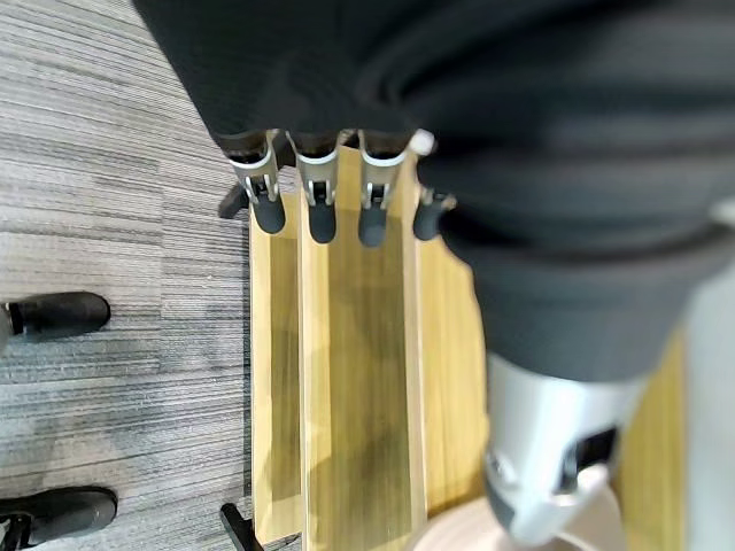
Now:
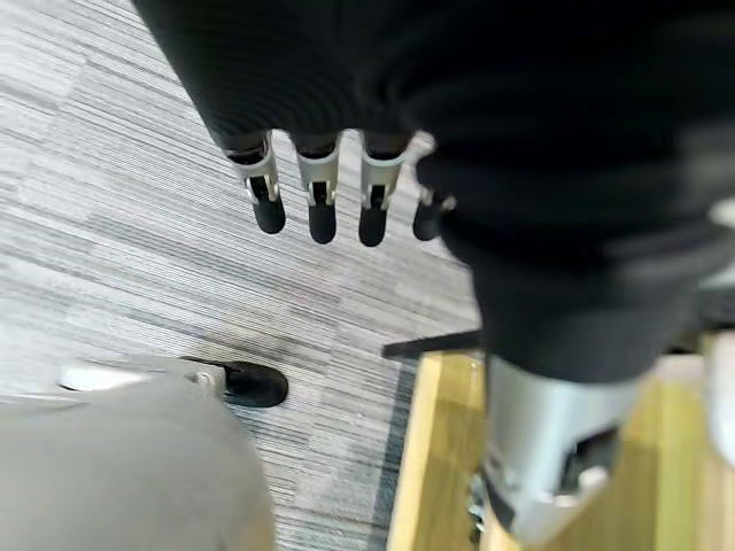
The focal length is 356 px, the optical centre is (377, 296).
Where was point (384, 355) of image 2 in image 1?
[221, 215]
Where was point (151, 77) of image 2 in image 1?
out of view
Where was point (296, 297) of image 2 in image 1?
[101, 166]
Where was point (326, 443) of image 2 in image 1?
[181, 309]
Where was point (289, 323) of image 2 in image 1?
[102, 196]
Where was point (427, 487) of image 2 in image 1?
[279, 315]
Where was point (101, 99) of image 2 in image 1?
out of view
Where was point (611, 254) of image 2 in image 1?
on the gripper
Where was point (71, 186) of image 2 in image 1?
out of view
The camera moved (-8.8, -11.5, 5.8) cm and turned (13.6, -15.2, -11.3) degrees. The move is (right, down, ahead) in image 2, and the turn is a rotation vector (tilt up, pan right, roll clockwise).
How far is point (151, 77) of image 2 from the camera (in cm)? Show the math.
Match in image 1: out of view, so can't triangulate
Depth: about 56.1 cm
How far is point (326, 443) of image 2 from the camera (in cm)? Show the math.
Match in image 1: (181, 309)
Lens distortion: small
Corrected for the turn = (181, 309) rotated by (-13.6, 15.2, 11.3) degrees = (280, 363)
Disparity in y = 363 - 443 = -80 px
Pixels from centre = 363 - 296 = 67 px
Depth = (focal length * move down - pixels from centre * move ahead) / disparity = (356 * (-11.5) - 67 * 5.8) / (-80) = (-4094 - 388.6) / (-80) = -4482.6 / (-80) = 56.0 cm
